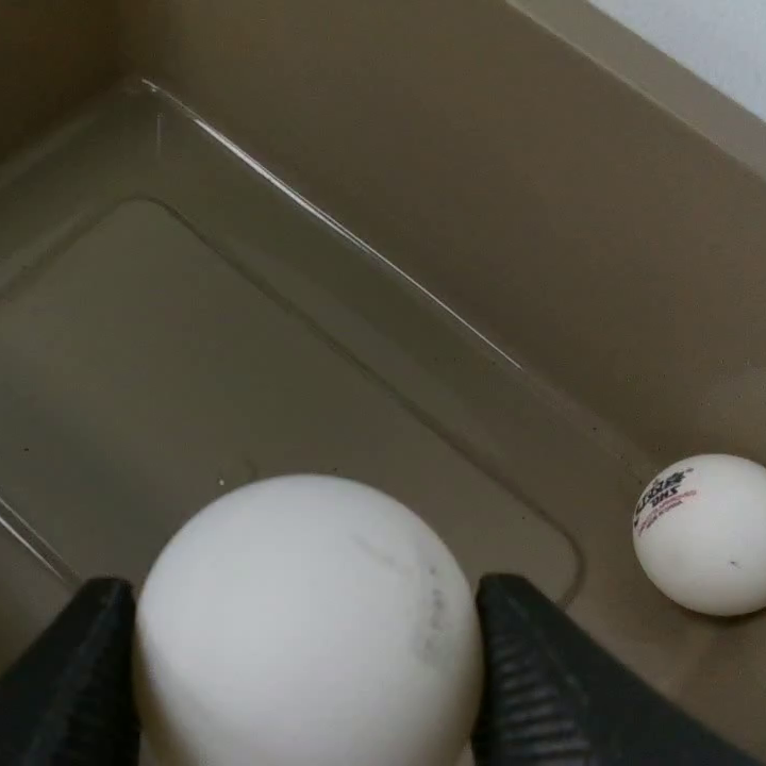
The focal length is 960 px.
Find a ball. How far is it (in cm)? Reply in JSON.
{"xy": [309, 639], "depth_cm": 10.1}
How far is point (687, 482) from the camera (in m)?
0.247
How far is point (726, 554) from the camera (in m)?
0.239
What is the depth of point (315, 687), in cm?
9.9
